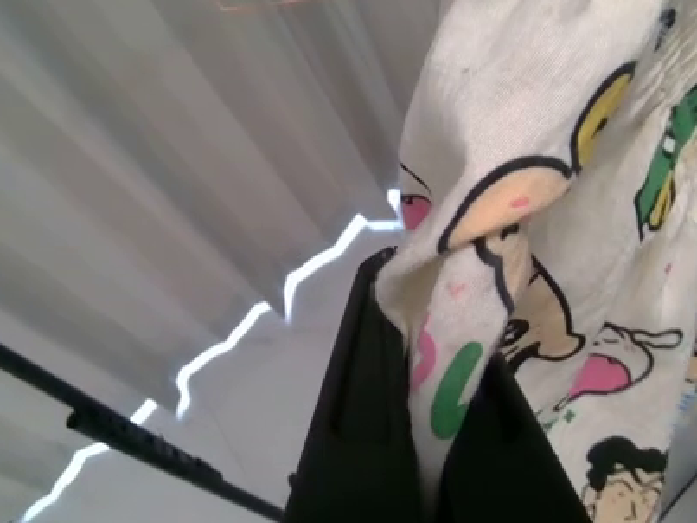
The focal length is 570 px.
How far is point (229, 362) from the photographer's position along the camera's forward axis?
1581 mm

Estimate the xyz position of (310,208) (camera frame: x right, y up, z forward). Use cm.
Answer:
(-11.1, 15.4, 167.9)

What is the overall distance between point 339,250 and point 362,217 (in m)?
0.126

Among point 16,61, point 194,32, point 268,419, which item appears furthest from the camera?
point 268,419

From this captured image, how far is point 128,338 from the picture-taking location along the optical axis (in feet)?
4.981

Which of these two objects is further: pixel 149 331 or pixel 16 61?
pixel 149 331

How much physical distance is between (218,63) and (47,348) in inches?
32.42

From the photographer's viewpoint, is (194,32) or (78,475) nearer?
(194,32)

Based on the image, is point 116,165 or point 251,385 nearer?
point 116,165

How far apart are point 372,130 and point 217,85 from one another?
1.545 feet

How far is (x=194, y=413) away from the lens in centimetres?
152.3

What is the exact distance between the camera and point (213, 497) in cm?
133.9

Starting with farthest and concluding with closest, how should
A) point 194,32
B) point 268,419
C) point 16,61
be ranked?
point 268,419, point 194,32, point 16,61

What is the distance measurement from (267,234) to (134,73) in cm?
58.1

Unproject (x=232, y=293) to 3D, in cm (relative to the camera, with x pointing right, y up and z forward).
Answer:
(-34.0, -9.7, 166.0)

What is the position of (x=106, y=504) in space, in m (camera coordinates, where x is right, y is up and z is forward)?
(-0.638, -0.643, 1.452)

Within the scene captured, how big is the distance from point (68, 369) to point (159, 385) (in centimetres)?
24.5

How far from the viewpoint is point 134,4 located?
114.0 centimetres

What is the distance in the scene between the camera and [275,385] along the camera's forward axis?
147.4 centimetres

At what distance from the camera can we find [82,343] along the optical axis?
144.6 centimetres

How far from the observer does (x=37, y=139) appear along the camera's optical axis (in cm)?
116.4

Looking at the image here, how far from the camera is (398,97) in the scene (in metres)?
1.601

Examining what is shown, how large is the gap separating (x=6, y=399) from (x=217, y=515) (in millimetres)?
629
